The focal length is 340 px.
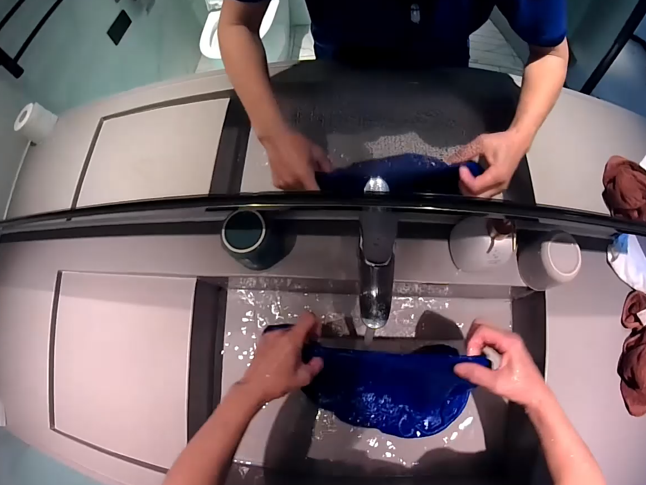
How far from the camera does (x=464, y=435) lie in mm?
566

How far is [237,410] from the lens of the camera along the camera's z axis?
0.367 meters

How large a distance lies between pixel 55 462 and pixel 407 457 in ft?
2.319

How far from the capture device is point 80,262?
59.2cm

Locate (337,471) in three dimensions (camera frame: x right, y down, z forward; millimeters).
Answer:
(30, 426, 540)

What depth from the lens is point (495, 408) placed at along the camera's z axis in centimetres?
56.9

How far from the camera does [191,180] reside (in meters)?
0.636

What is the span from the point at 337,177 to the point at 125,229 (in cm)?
44.8

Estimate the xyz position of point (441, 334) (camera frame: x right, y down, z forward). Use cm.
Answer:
(22.7, 17.1, 60.9)

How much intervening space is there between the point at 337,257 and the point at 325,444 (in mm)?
360

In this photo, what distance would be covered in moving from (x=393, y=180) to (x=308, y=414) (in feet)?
1.591

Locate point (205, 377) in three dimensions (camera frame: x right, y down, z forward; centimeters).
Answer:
(-24.1, 27.0, 63.2)

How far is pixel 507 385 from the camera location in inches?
13.35

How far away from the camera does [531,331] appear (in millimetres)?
507

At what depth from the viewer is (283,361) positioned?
40.1cm

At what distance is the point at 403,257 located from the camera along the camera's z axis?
0.524m

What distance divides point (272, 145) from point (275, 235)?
13.5cm

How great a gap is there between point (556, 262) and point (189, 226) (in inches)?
24.55
